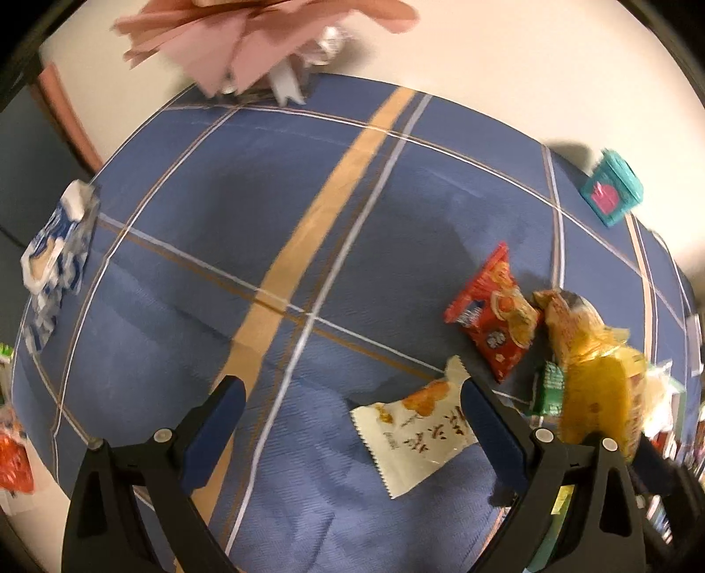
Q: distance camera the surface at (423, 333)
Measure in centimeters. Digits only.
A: 18.4
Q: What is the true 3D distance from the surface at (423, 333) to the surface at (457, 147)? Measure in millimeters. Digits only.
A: 224
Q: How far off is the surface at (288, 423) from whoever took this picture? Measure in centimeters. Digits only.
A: 16.0
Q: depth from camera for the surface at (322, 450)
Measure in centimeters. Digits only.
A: 15.5
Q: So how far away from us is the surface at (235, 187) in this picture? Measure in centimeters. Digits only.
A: 22.5
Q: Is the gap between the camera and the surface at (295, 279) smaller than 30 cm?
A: yes
